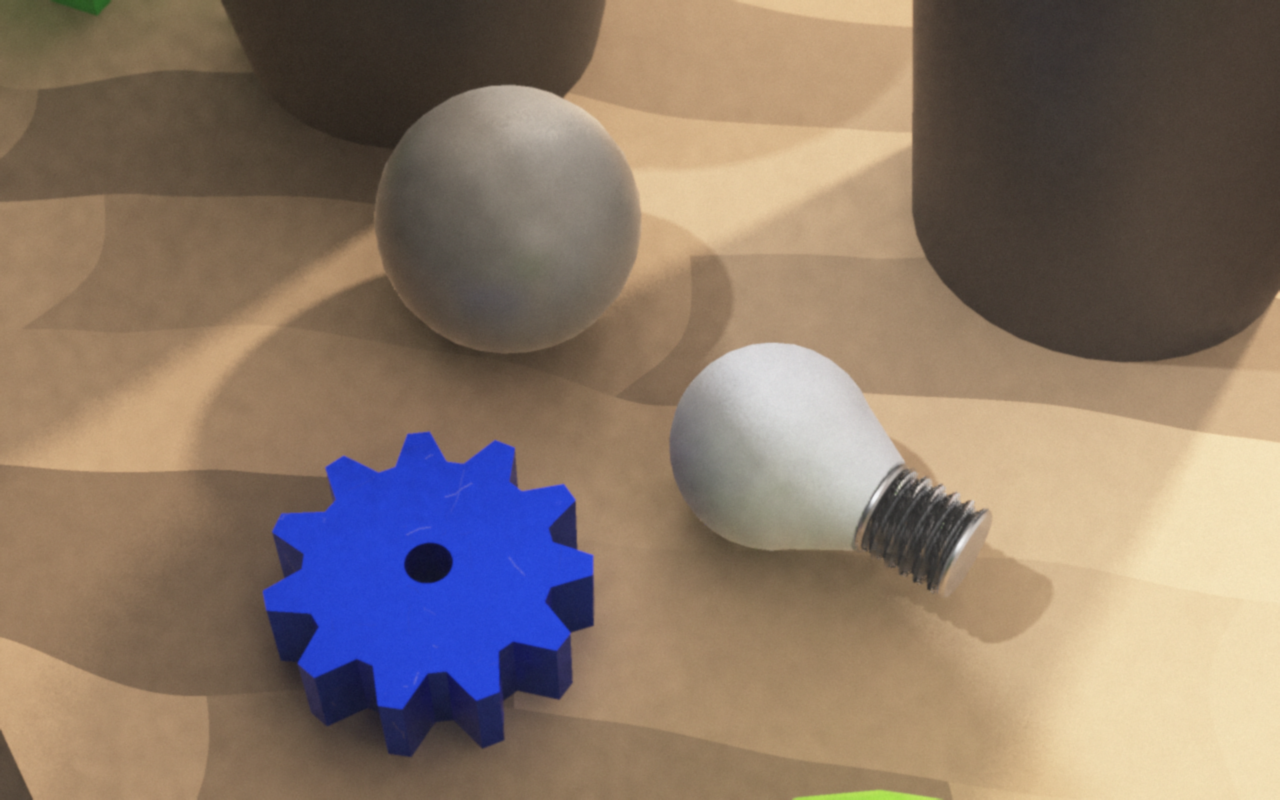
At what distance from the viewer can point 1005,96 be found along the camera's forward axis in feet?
0.832

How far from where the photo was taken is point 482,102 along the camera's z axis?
0.268 metres

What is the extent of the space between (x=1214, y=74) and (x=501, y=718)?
122 millimetres

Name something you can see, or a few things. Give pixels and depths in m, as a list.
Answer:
- bulb (813, 468): 0.248 m

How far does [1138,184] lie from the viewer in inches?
9.97

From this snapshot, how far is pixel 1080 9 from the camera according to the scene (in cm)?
23.2

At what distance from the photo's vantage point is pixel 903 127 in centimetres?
32.2

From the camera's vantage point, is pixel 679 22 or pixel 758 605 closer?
pixel 758 605

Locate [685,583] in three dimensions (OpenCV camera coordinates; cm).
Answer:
(0.6, 2.6, 26.4)

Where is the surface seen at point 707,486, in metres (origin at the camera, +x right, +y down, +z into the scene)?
(0.009, 0.012, 0.252)

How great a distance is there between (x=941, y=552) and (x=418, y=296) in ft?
0.273

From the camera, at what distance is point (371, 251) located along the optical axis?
30.3 centimetres

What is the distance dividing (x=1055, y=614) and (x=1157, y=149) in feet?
0.215

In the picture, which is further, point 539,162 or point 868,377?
point 868,377

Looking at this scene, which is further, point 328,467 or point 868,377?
point 868,377

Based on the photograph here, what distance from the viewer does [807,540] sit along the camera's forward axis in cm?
25.3

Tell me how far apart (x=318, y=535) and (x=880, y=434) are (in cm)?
7.7

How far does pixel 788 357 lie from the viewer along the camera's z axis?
254mm
